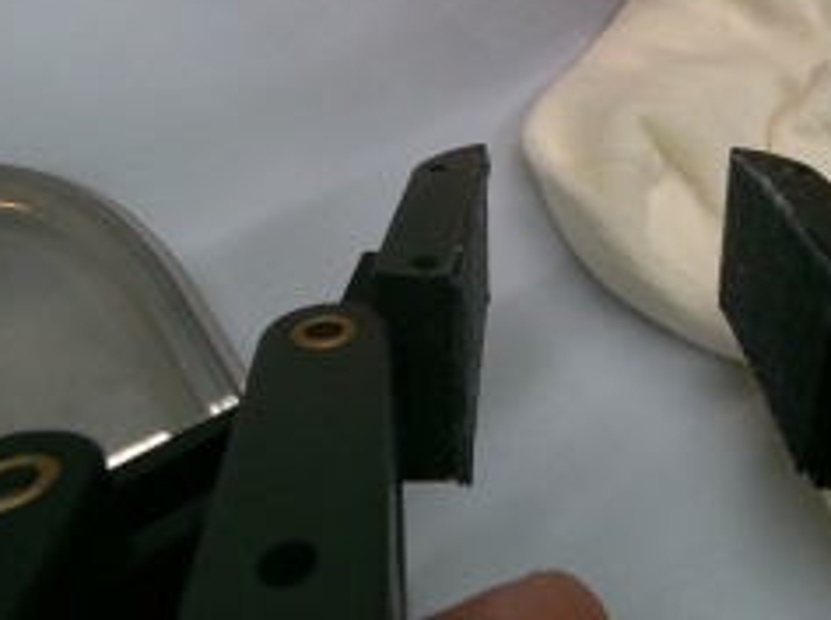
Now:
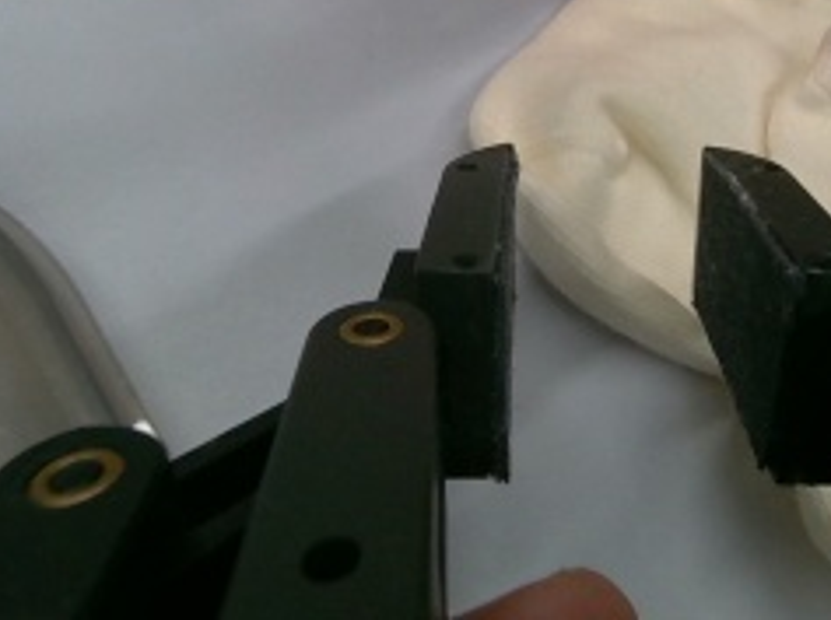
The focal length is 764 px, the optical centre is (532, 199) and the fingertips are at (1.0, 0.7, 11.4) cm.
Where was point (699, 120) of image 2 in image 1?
[724, 139]
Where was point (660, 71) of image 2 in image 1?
[689, 95]
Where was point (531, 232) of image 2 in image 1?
[581, 233]
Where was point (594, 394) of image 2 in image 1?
[641, 386]
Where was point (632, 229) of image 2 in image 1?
[669, 234]
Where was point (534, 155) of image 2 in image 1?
[584, 166]
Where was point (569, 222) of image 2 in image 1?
[618, 225]
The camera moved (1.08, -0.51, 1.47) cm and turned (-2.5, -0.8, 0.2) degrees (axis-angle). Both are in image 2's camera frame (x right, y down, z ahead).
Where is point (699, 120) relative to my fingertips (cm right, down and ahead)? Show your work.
Same point in image 1: (724, 139)
Lens distortion: small
Without the rotation = (724, 139) rotated by (2.5, 0.8, -0.2) degrees = (736, 104)
Shift in x = 736 - 699 = 37 px
Pixels from centre = 736 - 532 = 204 px
Depth = (focal length * move right - pixels from centre * move ahead) / shift = (764 * 1.08 - 204 * 1.47) / 37 = (825.12 - 299.88) / 37 = 525.24 / 37 = 14.2 cm
Right of the camera = (x - centre x) * depth / focal length = (699 - 532) * 14.2 / 764 = 3.1 cm
Down from the camera = (y - centre y) * depth / focal length = (120 - 199) * 14.2 / 764 = -1.5 cm
Offset = (right, down, depth) - fingertips = (3.1, -1.5, 14.2) - (1.0, 0.7, 11.4) = (2.1, -2.2, 2.8) cm
Would the fingertips close on that exact spot? no
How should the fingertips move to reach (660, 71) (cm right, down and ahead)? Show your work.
Same point in image 1: (689, 95)
Lens distortion: small
Without the rotation = (689, 95) rotated by (2.5, 0.8, -0.2) degrees = (701, 60)
Shift in x = 701 - 660 = 41 px
Pixels from centre = 701 - 532 = 169 px
Depth = (focal length * move right - pixels from centre * move ahead) / shift = (764 * 1.08 - 169 * 1.47) / 41 = (825.12 - 248.43) / 41 = 576.69 / 41 = 14.1 cm
Right of the camera = (x - centre x) * depth / focal length = (660 - 532) * 14.1 / 764 = 2.4 cm
Down from the camera = (y - centre y) * depth / focal length = (71 - 199) * 14.1 / 764 = -2.4 cm
Offset = (right, down, depth) - fingertips = (2.4, -2.4, 14.1) - (1.0, 0.7, 11.4) = (1.4, -3.1, 2.7) cm
Would the fingertips close on that exact spot? no
